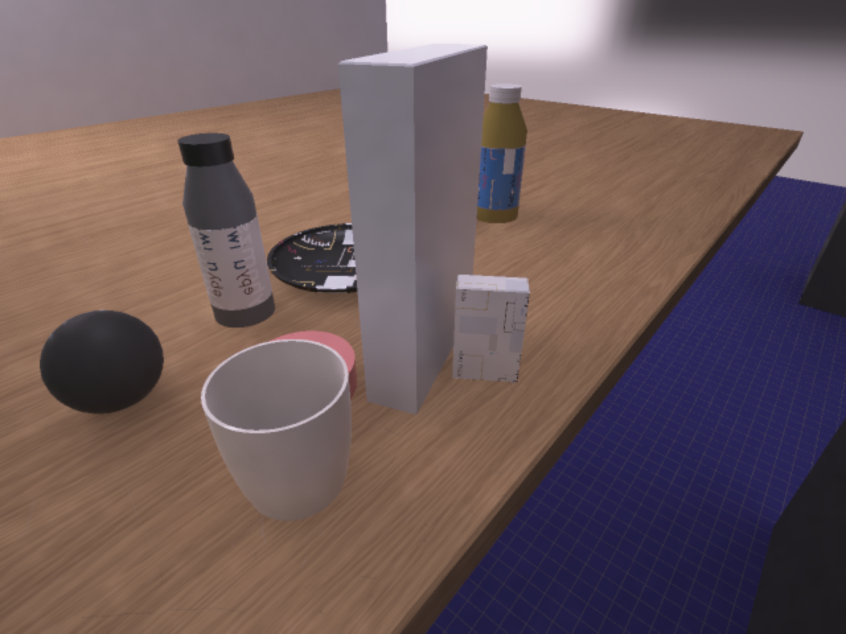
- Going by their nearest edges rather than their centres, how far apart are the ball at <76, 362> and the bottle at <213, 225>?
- about 55 millimeters
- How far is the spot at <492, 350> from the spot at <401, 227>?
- about 105 millimeters
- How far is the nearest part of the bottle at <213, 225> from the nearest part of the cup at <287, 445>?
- about 117 millimeters
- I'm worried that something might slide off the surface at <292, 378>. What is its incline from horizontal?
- about 87 degrees
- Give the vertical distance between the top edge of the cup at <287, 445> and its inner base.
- about 57 millimeters
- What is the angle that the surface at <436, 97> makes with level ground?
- about 90 degrees
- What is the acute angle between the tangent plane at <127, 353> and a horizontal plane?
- about 61 degrees
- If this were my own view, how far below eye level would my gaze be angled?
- about 33 degrees
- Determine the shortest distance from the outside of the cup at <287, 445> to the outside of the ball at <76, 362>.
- about 71 millimeters
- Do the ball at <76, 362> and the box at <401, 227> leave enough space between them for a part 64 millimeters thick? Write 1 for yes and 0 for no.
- 1
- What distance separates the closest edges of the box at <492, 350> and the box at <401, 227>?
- about 5 millimeters
